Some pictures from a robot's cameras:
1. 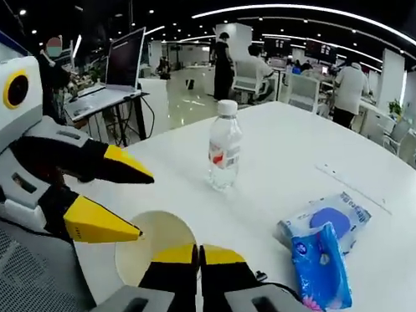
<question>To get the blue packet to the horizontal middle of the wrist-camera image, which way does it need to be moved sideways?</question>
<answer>Left</answer>
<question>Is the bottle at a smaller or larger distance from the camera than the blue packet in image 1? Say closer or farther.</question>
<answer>Farther</answer>
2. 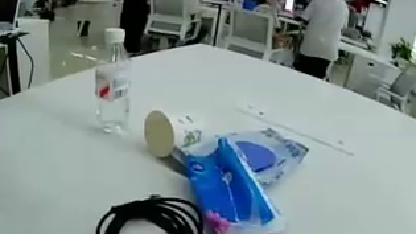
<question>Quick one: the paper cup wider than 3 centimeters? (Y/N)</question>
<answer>Y</answer>
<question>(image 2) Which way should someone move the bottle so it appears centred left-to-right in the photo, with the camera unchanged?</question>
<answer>Right</answer>
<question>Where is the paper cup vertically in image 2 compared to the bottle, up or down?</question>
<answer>Down</answer>
